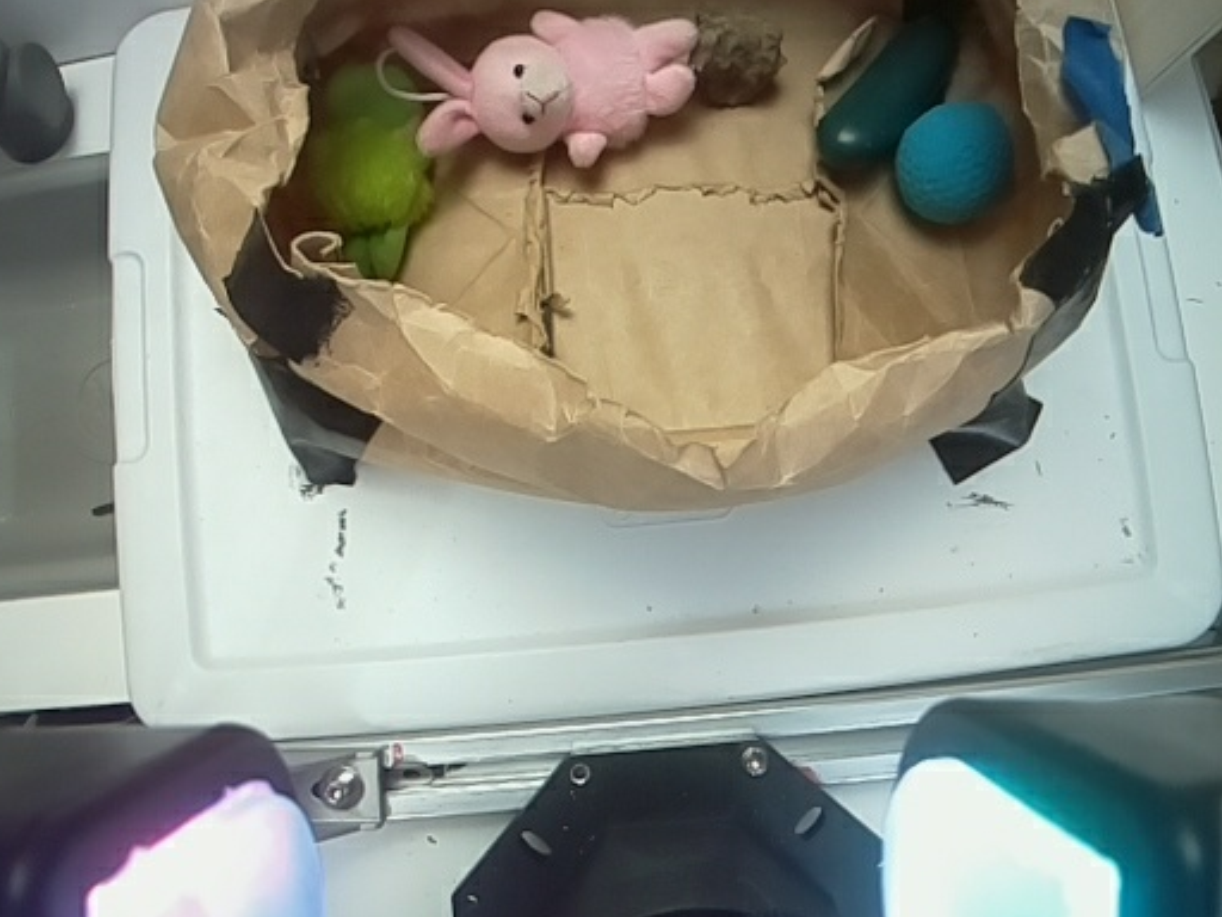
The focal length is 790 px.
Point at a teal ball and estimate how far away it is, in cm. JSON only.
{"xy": [955, 161], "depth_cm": 25.9}
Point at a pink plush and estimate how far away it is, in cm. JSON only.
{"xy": [583, 79], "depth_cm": 26.8}
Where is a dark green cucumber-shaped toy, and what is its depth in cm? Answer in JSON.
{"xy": [903, 84], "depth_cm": 27.2}
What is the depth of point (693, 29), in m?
0.267
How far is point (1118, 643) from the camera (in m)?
0.279
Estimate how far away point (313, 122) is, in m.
0.272
